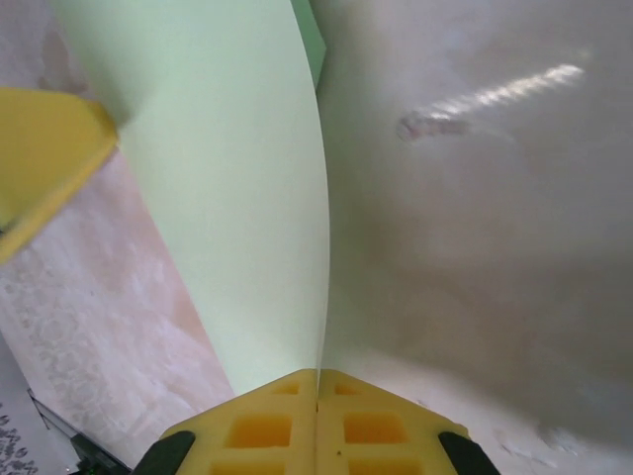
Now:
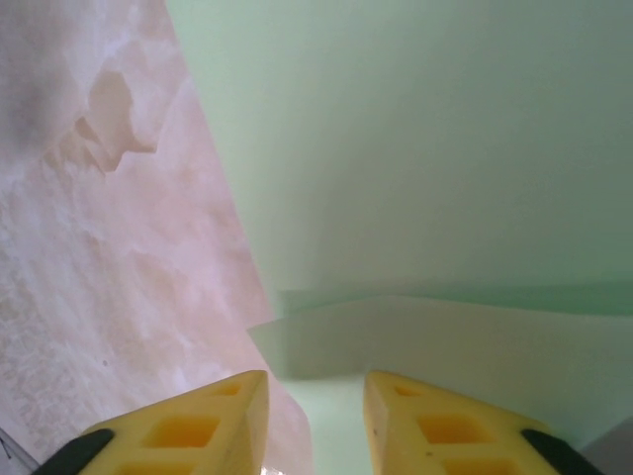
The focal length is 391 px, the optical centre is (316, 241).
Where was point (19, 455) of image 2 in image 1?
[56, 422]
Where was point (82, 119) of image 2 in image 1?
[41, 77]
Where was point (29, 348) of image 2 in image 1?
[43, 304]
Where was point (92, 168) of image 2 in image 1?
hidden
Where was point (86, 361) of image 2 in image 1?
[80, 297]
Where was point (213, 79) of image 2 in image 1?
[105, 19]
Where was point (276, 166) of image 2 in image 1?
[147, 73]
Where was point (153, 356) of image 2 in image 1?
[118, 269]
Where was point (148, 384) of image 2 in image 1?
[120, 297]
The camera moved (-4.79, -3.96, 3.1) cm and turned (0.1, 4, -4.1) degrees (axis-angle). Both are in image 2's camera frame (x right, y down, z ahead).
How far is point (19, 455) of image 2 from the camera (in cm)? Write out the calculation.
Same point in image 1: (56, 422)
Lens distortion: small
Without the rotation = (56, 422) rotated by (-0.1, -4, 4.1) degrees = (1, 411)
Disparity in y = 411 - 455 = -44 px
Pixels from centre = 411 - 241 = 170 px
Depth = (focal length · move down - pixels from centre · move ahead) / disparity = (391 · (-3.96) - 170 · 3.1) / (-44) = (-1548.36 - 527) / (-44) = -2075.36 / (-44) = 47.2 cm
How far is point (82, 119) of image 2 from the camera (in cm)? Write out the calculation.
Same point in image 1: (41, 77)
Lens distortion: small
Without the rotation = (41, 77) rotated by (-0.1, -4, 4.1) degrees = (12, 48)
Disparity in y = 48 - 119 = -71 px
Pixels from centre = 48 - 241 = -193 px
Depth = (focal length · move down - pixels from centre · move ahead) / disparity = (391 · (-3.96) - (-193) · 3.1) / (-71) = (-1548.36 - (-598.3)) / (-71) = -950.06 / (-71) = 13.4 cm
